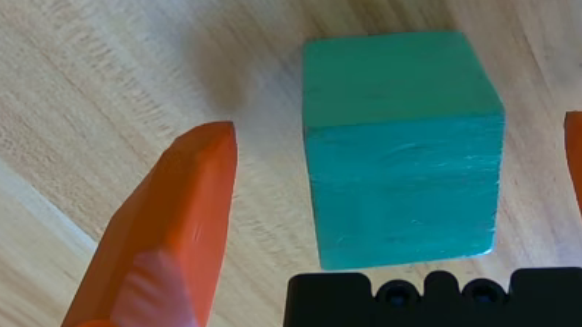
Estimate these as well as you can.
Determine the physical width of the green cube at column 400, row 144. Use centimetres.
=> Side to side, the width of the green cube at column 400, row 144 is about 4.0 cm.
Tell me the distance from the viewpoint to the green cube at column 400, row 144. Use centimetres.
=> Seen from the camera, the green cube at column 400, row 144 lies at a depth of 11.5 cm.
